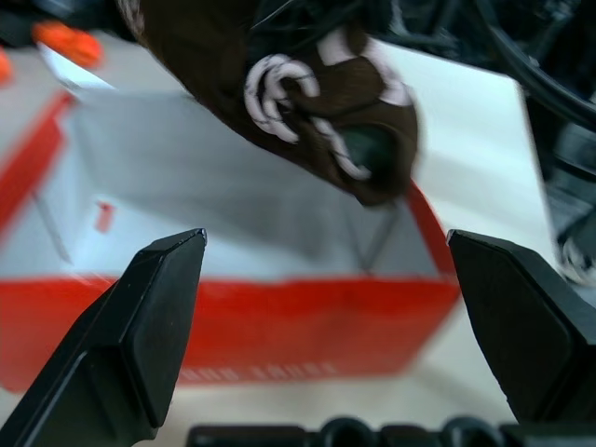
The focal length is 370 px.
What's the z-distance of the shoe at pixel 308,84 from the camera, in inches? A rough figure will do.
6
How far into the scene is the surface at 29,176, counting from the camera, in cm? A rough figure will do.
17
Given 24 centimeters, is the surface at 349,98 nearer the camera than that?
yes
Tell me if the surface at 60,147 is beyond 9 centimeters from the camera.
yes
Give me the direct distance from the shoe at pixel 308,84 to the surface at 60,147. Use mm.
142
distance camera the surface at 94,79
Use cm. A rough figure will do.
21
